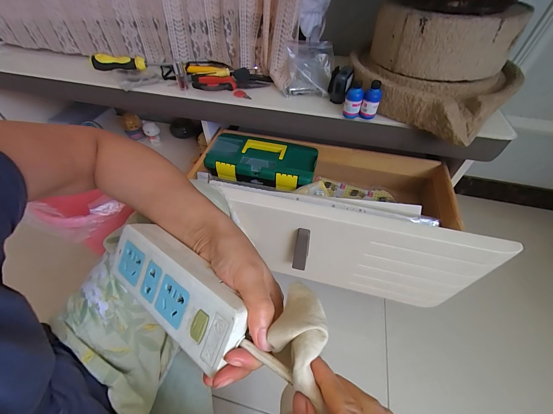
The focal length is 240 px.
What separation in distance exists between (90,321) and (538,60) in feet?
3.530

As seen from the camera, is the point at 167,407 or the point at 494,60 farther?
the point at 167,407

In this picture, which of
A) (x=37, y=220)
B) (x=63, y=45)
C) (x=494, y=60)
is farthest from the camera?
(x=63, y=45)

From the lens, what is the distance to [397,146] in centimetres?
47.1

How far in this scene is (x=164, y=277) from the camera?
0.695 ft

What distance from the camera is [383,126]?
443 mm

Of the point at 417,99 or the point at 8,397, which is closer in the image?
the point at 8,397

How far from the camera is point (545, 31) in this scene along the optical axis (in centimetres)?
55.6

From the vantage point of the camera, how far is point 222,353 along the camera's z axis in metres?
0.176

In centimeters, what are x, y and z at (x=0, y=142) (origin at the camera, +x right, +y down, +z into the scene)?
(-22.3, -5.2, 19.7)

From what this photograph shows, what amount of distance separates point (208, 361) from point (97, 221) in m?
0.433

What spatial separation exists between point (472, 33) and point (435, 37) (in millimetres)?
45

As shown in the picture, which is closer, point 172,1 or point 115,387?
point 115,387

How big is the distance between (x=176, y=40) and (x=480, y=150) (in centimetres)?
63.8

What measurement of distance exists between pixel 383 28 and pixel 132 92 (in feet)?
1.663

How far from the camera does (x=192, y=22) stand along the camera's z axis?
49.9 cm

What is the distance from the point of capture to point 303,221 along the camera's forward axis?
396 millimetres

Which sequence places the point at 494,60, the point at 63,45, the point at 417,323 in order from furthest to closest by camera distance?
the point at 417,323 → the point at 63,45 → the point at 494,60

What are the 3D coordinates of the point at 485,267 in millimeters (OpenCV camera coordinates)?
(317, 92, 368)

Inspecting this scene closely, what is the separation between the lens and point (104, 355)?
0.339 m

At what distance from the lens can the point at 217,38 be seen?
0.513m

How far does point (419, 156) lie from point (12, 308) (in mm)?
692

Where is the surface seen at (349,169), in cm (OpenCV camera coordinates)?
(18.5, -9.6, 62.0)
